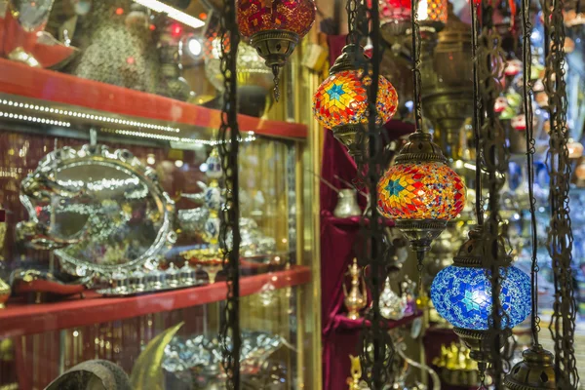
- What depth would a depth sensor at the camera report for the hanging mosaic lamp at pixel (476, 295) in meters? No need to be exact. Number only.
= 1.4
- From the camera, how far is the decorative mirror in meters? No need to be exact. Number only.
= 2.1
- By what amount is the brass pitcher at pixel (355, 292) deeper than the red and orange glass lamp at pixel (420, 192) in meters? No need to be exact. Number only.
= 1.4
- Measured from the camera, is point (553, 59) farther than point (257, 85)? Reply YES or NO.
= NO
- Any idea how far the decorative mirror at pixel (96, 210) is from the hanging mosaic lamp at pixel (476, 295) in meters? No need to be exact. Number only.
= 1.1
